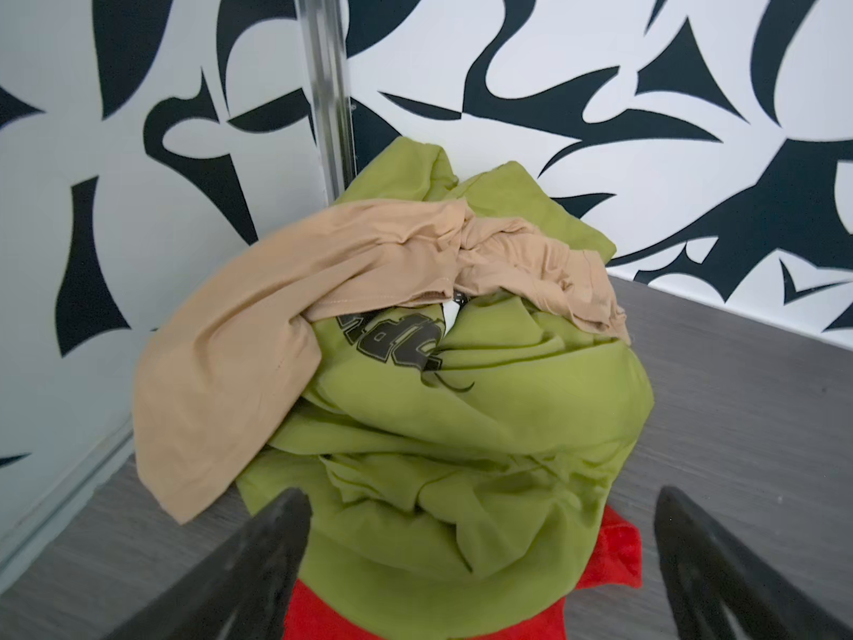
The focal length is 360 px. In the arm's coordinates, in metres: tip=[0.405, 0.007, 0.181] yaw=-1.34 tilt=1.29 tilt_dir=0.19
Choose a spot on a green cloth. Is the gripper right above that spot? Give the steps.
Green cloth: at (454, 445)
Spot straight below the gripper: (434, 602)
Error right in the image ≈ 0.005 m
Error up in the image ≈ 0.059 m
Image right, in the arm's axes = (cos(yaw), sin(yaw)) = (cos(-1.34), sin(-1.34)) = (0.229, -0.973)
Image up, in the arm's axes = (-sin(yaw), cos(yaw)) = (0.973, 0.229)
Move = error right × image right + error up × image up = 0.005 × (0.229, -0.973) + 0.059 × (0.973, 0.229) = (0.059, 0.009) m
Target = tip + move = (0.405, 0.007) + (0.059, 0.009) = (0.464, 0.016) m
Distance to move = √(0.059² + 0.009²) = 0.060 m
Lined up (within 0.02 m)? 0.060 ≥ 0.02, so no
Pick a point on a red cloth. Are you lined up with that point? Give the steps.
Red cloth: at (312, 618)
Spot straight below the gripper: (434, 602)
Error right in the image ≈ -0.060 m
Error up in the image ≈ -0.001 m
Image right, in the arm's axes = (cos(yaw), sin(yaw)) = (cos(-1.34), sin(-1.34)) = (0.229, -0.973)
Image up, in the arm's axes = (-sin(yaw), cos(yaw)) = (0.973, 0.229)
Move = error right × image right + error up × image up = -0.060 × (0.229, -0.973) + (-0.001) × (0.973, 0.229) = (-0.015, 0.058) m
Target = tip + move = (0.405, 0.007) + (-0.015, 0.058) = (0.390, 0.065) m
Distance to move = √((-0.015)² + 0.058²) = 0.060 m
Lined up (within 0.02 m)? 0.060 ≥ 0.02, so no
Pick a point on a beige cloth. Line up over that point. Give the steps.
Beige cloth: at (226, 365)
Spot straight below the gripper: (434, 602)
Error right in the image ≈ -0.136 m
Error up in the image ≈ 0.105 m
Image right, in the arm's axes = (cos(yaw), sin(yaw)) = (cos(-1.34), sin(-1.34)) = (0.229, -0.973)
Image up, in the arm's axes = (-sin(yaw), cos(yaw)) = (0.973, 0.229)
Move = error right × image right + error up × image up = -0.136 × (0.229, -0.973) + 0.105 × (0.973, 0.229) = (0.071, 0.156) m
Target = tip + move = (0.405, 0.007) + (0.071, 0.156) = (0.476, 0.163) m
Distance to move = √(0.071² + 0.156²) = 0.171 m
Lined up already (within 0.02 m)? 0.171 ≥ 0.02, so no
